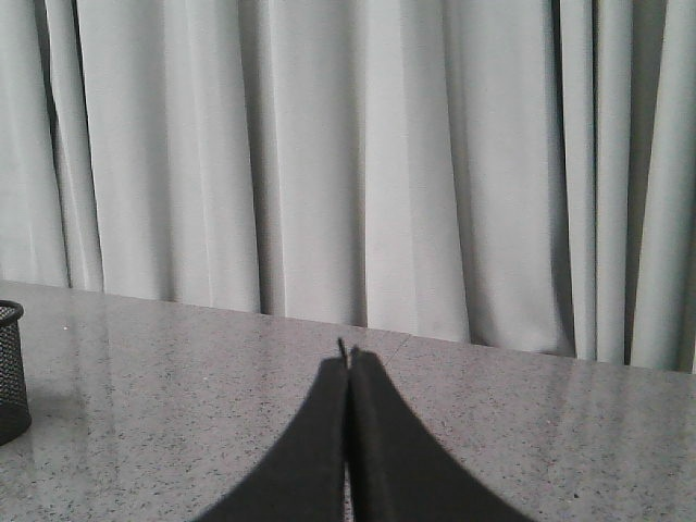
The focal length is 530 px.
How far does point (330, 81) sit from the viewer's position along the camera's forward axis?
65.4 centimetres

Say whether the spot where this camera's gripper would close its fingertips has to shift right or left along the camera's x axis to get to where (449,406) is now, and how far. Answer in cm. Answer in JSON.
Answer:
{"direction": "right", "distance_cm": 8.5}

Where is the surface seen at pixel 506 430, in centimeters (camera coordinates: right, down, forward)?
(12.5, 14.6, 43.4)

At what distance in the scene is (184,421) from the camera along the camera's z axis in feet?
1.459

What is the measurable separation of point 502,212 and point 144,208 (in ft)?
1.643

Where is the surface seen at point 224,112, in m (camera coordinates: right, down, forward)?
(-0.166, -0.178, 0.694)

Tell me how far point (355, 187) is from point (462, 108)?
0.543 ft

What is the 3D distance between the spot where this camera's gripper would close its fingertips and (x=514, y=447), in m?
0.338

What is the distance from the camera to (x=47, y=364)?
1.830 ft

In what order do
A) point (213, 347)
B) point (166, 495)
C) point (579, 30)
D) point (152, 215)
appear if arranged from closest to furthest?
1. point (166, 495)
2. point (579, 30)
3. point (213, 347)
4. point (152, 215)

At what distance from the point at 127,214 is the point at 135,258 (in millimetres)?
65

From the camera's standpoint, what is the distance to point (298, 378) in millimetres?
526

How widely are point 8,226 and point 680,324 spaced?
3.219 feet

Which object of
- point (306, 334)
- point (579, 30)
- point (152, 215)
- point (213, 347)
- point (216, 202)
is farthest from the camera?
point (152, 215)

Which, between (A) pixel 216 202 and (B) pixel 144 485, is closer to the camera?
(B) pixel 144 485

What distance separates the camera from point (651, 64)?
21.12 inches

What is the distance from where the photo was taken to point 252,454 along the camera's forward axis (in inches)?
15.61

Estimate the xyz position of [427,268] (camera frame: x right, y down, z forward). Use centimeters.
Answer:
(9.0, 2.2, 63.1)

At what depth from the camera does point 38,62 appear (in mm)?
806

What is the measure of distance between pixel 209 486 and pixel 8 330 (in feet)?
0.655

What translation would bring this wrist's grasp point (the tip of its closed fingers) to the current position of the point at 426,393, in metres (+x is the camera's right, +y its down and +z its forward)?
(0.069, 0.102, 0.380)

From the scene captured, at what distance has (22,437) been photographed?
0.419 m

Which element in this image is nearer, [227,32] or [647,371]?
[647,371]

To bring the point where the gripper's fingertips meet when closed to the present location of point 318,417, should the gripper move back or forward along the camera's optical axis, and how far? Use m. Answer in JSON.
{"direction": "back", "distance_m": 0.031}

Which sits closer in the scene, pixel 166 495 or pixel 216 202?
pixel 166 495

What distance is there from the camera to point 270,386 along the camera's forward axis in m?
0.509

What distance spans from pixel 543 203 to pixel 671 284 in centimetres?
15.2
